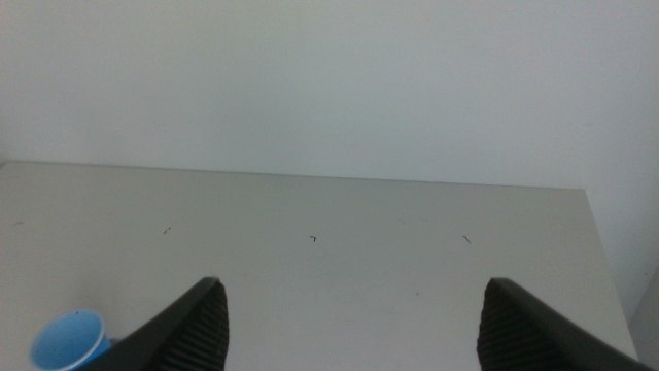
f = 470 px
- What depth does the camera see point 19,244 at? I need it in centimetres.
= 66.5
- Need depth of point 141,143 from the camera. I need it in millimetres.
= 767
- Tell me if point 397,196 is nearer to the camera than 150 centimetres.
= yes
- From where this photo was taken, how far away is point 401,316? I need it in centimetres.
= 55.4
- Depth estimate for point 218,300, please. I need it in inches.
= 4.3
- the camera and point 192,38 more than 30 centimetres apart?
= yes
